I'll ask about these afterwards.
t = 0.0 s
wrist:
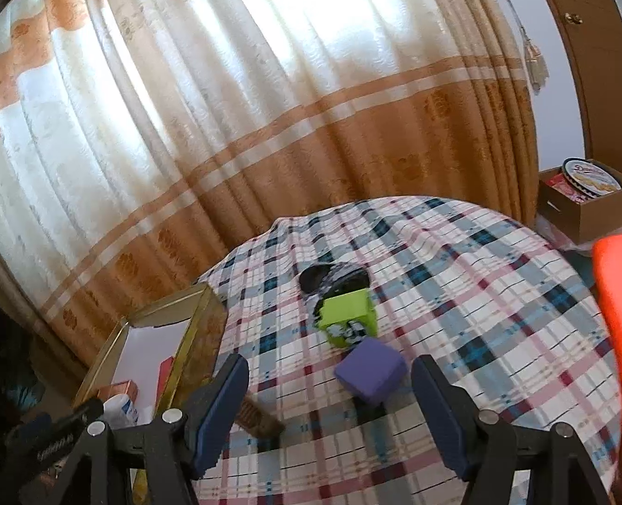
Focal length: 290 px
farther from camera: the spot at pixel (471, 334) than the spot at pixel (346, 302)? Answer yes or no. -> no
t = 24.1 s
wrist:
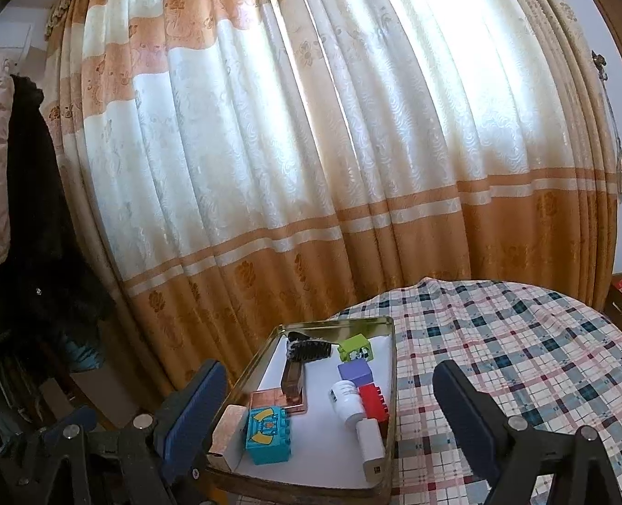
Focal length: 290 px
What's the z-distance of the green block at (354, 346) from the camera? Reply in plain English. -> Approximately 38.1cm.
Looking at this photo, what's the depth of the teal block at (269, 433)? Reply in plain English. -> Looks like 25.1cm.
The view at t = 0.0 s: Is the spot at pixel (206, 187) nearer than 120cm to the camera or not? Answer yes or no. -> yes
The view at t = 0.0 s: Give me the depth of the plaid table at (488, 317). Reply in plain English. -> The plaid table at (488, 317) sits about 17.5cm away.
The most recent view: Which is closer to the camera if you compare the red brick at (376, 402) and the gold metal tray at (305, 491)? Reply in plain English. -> The gold metal tray is nearer the lens.
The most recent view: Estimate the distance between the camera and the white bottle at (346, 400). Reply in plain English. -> Estimated at 27.9cm.
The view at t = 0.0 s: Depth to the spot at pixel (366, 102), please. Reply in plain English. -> I'd estimate 61.1cm.
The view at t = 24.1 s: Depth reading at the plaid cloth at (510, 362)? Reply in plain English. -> 28.4cm, roughly.
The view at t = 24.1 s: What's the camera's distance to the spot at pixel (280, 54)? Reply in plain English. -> 63.1cm, roughly.
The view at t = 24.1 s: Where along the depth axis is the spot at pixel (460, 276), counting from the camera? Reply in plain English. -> Looks like 66.0cm.
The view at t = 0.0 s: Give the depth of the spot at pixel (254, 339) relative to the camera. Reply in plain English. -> It's roughly 28.9cm from the lens.
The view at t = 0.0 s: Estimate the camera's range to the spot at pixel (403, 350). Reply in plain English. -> It's about 19.6cm away.
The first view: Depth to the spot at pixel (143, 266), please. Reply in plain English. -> I'd say 74.5cm.
